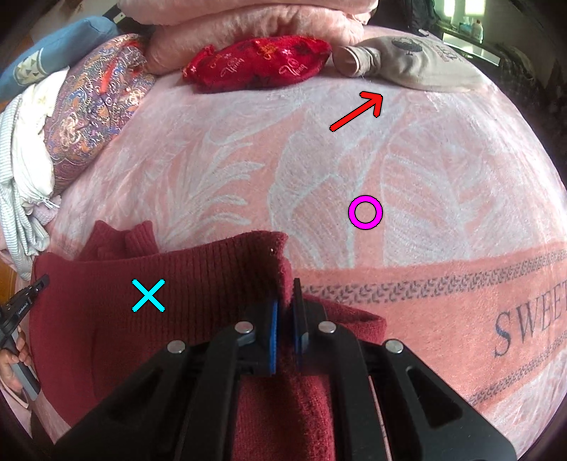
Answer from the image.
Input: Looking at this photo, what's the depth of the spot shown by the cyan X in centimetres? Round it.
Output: ~15 cm.
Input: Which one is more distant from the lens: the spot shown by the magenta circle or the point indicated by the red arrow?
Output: The point indicated by the red arrow.
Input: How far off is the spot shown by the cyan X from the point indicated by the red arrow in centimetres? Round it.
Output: ~34 cm.
